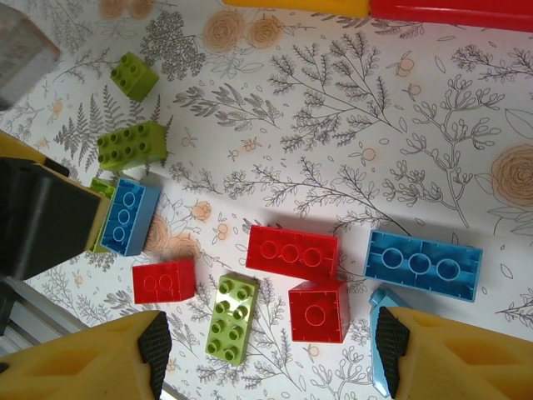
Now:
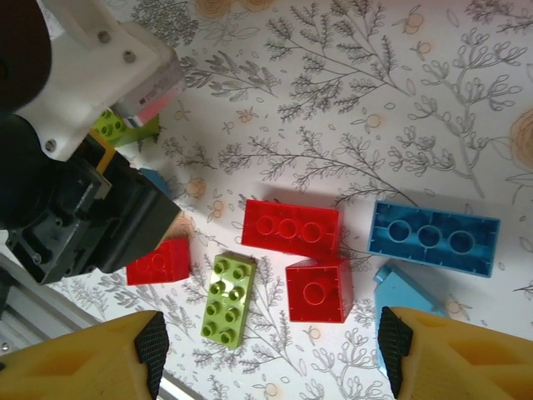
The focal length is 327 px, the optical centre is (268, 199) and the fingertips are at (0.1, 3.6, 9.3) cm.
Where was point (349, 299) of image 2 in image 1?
[346, 319]
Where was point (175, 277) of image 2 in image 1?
[181, 296]
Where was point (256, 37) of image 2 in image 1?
[261, 71]
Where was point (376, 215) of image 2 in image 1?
[372, 243]
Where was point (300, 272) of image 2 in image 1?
[302, 295]
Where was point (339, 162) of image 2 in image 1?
[337, 192]
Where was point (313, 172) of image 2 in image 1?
[313, 199]
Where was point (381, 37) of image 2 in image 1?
[376, 78]
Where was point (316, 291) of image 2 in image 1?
[316, 313]
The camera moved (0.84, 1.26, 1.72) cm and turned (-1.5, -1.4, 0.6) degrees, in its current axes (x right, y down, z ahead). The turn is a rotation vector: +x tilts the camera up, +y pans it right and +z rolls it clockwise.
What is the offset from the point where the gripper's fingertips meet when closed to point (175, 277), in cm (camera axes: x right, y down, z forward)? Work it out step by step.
In image 1: (181, 296)
Lens distortion: small
Corrected for the turn = (181, 296) rotated by (1.5, 1.4, -0.6) degrees = (191, 287)
Parallax in x = 191 - 175 = 16 px
Pixels from centre = 191 - 268 = -77 px
Depth = (focal length · move right - pixels from centre · move ahead) / parallax = (327 · 0.84 - (-77) · 1.72) / 16 = (274.68 - (-132.44)) / 16 = 407.12 / 16 = 25.4 cm
Right of the camera = (x - centre x) · depth / focal length = (175 - 268) · 25.4 / 327 = -7.2 cm
Down from the camera = (y - centre y) · depth / focal length = (277 - 199) · 25.4 / 327 = 6.1 cm
Offset = (right, down, depth) - fingertips = (-7.2, 6.1, 25.4) - (0.1, 3.6, 9.3) = (-7.3, 2.5, 16.1) cm
Between the fingers? no
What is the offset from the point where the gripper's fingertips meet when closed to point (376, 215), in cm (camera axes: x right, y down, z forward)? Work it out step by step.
In image 1: (372, 243)
Lens distortion: small
Corrected for the turn = (372, 243) rotated by (1.5, 1.4, -0.6) degrees = (381, 233)
Parallax in y = 233 - 215 = 18 px
Pixels from centre = 233 - 199 = 34 px
Depth = (focal length · move down - pixels from centre · move ahead) / parallax = (327 · 1.26 - 34 · 1.72) / 18 = (412.02 - 58.48) / 18 = 353.54 / 18 = 19.6 cm
Right of the camera = (x - centre x) · depth / focal length = (376 - 268) · 19.6 / 327 = 6.5 cm
Down from the camera = (y - centre y) · depth / focal length = (215 - 199) · 19.6 / 327 = 1.0 cm
Offset = (right, down, depth) - fingertips = (6.5, 1.0, 19.6) - (0.1, 3.6, 9.3) = (6.4, -2.6, 10.3) cm
Between the fingers? no
